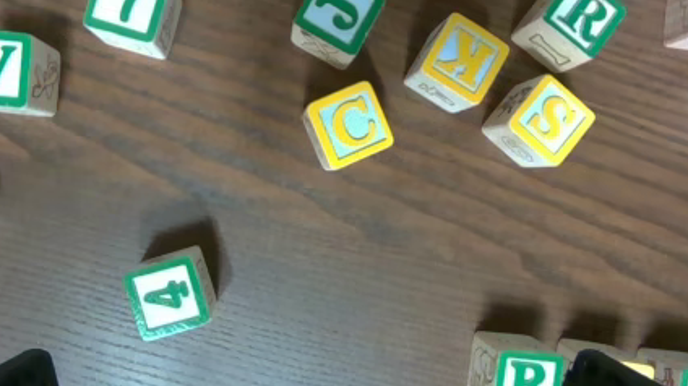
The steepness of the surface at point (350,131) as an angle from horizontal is 1 degree.
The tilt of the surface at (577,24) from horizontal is 2 degrees.
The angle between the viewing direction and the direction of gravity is 8 degrees.
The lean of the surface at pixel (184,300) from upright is 89 degrees.
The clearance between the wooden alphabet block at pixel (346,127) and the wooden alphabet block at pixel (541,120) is 0.05 meters.
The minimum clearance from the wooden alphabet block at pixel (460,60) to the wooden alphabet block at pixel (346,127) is 0.02 meters.
